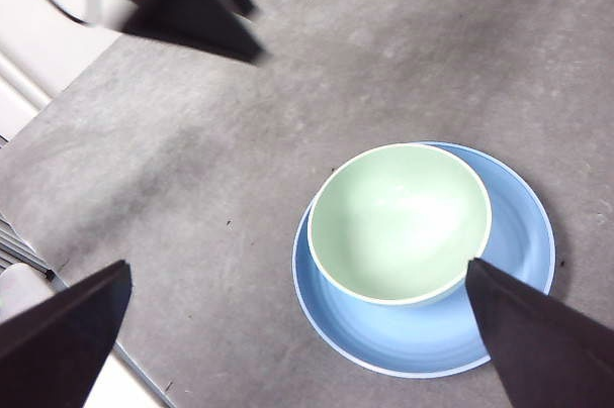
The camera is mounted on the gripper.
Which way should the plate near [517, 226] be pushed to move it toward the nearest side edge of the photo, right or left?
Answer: Right
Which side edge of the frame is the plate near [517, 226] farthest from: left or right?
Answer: Left
